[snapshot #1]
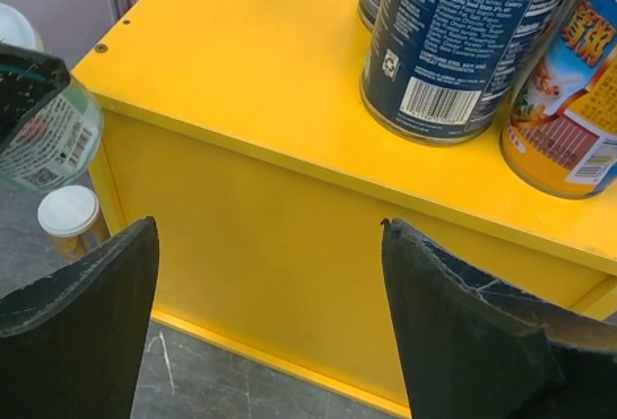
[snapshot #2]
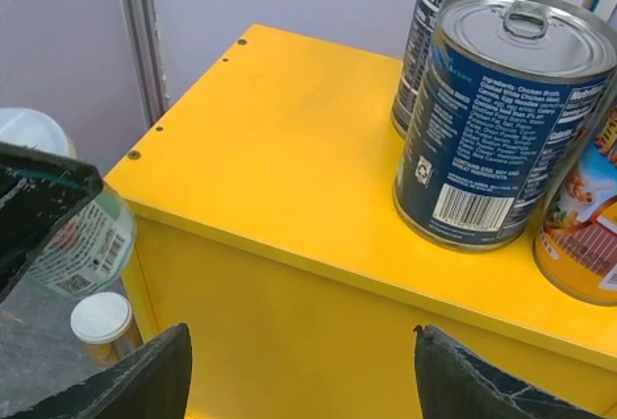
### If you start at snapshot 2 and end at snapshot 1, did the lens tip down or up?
down

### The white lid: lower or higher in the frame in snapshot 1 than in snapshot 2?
higher

